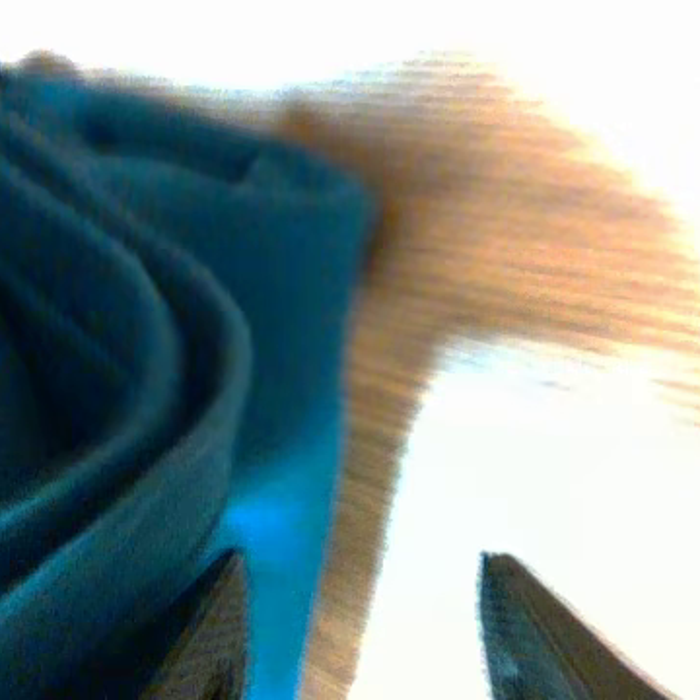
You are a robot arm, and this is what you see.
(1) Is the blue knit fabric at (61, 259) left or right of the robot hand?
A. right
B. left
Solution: B.
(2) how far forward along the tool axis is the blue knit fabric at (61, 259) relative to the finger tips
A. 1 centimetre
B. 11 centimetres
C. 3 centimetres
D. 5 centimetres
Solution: C.
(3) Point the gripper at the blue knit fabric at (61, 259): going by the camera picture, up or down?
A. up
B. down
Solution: A.
